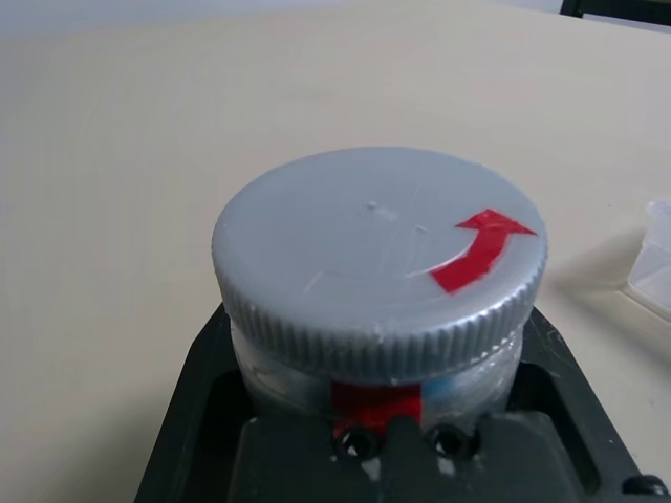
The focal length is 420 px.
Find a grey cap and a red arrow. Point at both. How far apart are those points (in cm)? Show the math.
Grey cap: at (373, 266), depth ≈ 6.3 cm
Red arrow: at (493, 225), depth ≈ 7.1 cm
Gap across the image ≈ 2.2 cm
Depth gap = 7.1 − 6.3 = 0.8 cm
Distance = √(gap across the image² + depth gap²) = √(2.2² + 0.8²) = 2.3 cm
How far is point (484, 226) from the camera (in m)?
0.070
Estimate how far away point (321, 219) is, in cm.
7.3
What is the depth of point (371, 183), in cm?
8.1
